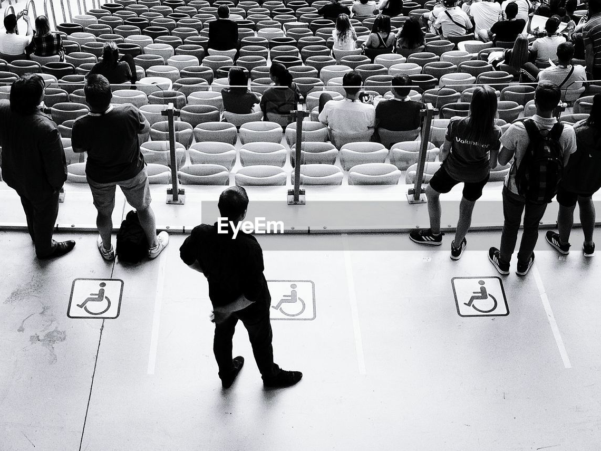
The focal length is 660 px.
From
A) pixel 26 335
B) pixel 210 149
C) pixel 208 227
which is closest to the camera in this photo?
pixel 208 227

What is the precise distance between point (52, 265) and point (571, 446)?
11.8 feet

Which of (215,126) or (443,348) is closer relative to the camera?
(443,348)

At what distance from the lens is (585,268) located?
16.2ft

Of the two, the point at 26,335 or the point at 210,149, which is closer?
the point at 26,335

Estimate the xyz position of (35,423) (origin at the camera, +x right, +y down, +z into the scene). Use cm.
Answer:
(-148, 111, 371)

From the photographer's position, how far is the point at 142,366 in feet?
13.4

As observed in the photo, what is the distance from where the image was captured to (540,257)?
5.03 metres

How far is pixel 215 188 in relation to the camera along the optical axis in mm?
5526

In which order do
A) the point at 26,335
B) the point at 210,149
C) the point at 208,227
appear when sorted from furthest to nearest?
the point at 210,149, the point at 26,335, the point at 208,227

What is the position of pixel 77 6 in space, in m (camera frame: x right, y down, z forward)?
(-4.55, -4.47, 13.55)

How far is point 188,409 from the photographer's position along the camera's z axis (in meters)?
3.85

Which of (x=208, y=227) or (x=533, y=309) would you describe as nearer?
(x=208, y=227)

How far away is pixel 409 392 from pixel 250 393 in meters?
0.95

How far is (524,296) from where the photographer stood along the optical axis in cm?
469

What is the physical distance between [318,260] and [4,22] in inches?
252

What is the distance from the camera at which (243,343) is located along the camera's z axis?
4.31 m

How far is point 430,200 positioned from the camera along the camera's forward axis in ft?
15.9

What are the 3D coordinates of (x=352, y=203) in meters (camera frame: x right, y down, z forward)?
(0.42, -0.18, 5.39)

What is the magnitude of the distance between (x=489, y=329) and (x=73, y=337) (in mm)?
2724

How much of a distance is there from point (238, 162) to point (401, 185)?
1516 mm

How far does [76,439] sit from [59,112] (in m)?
3.68

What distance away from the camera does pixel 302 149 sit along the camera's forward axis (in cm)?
572
